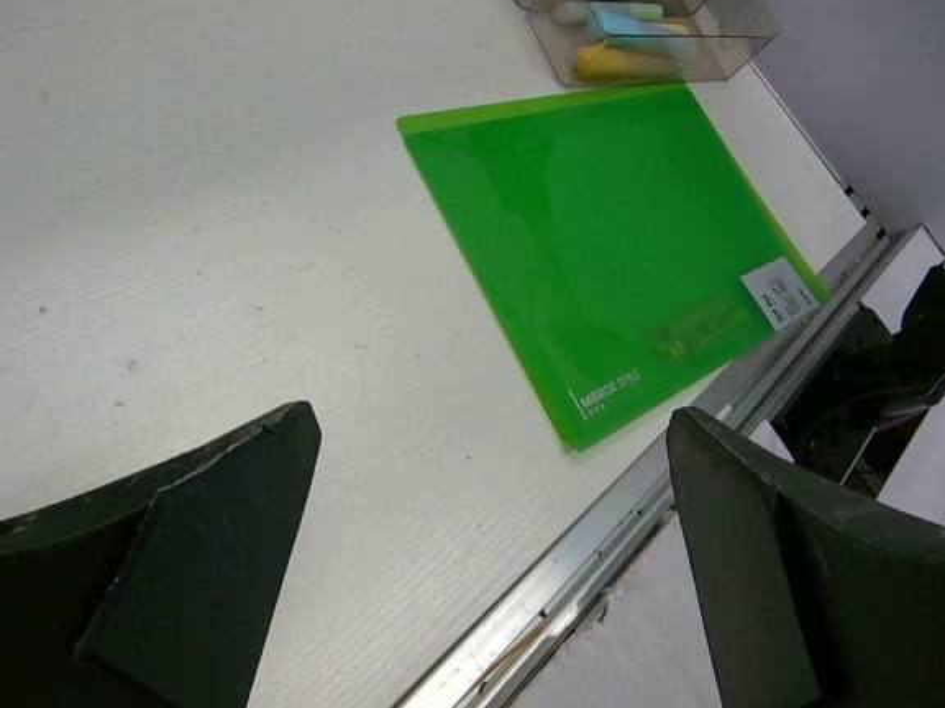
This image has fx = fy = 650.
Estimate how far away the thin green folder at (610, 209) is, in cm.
50.2
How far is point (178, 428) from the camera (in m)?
0.30
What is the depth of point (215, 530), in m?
0.10
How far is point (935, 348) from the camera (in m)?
0.45
